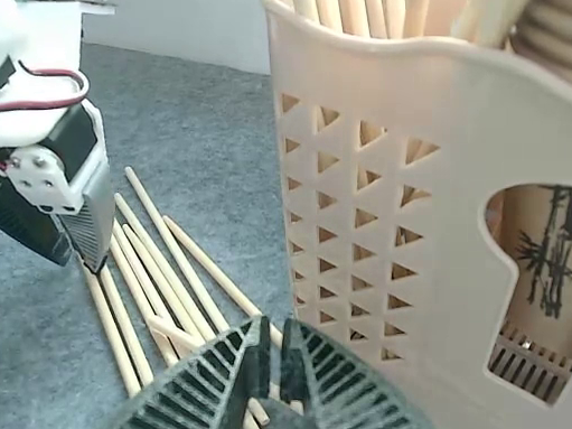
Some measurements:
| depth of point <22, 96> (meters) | 0.205 |
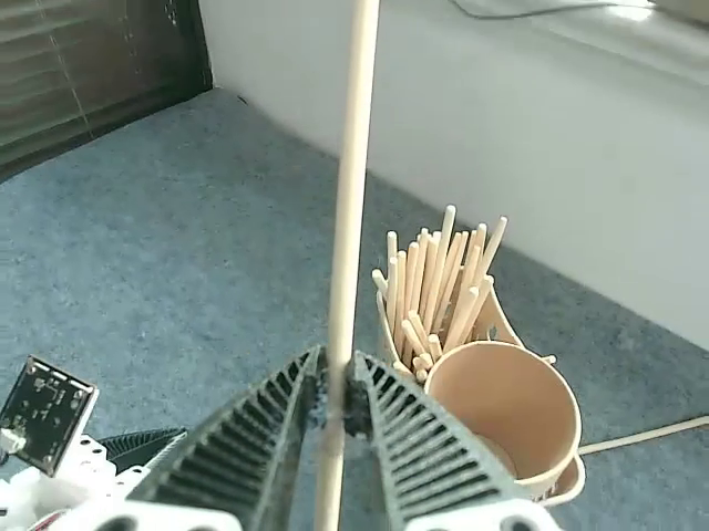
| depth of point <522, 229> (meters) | 0.546 |
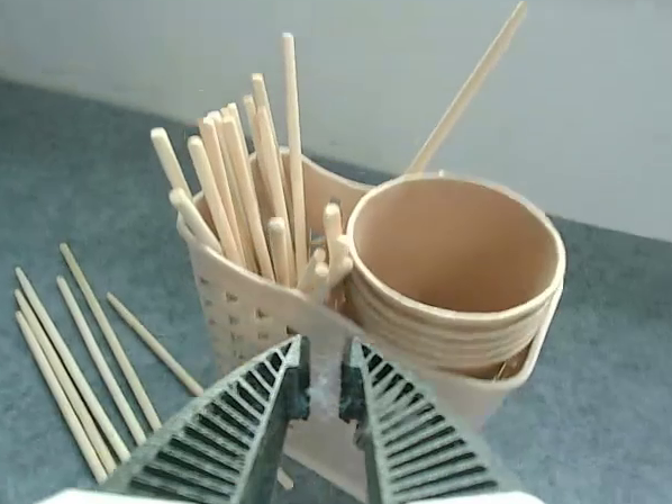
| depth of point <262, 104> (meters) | 0.210 |
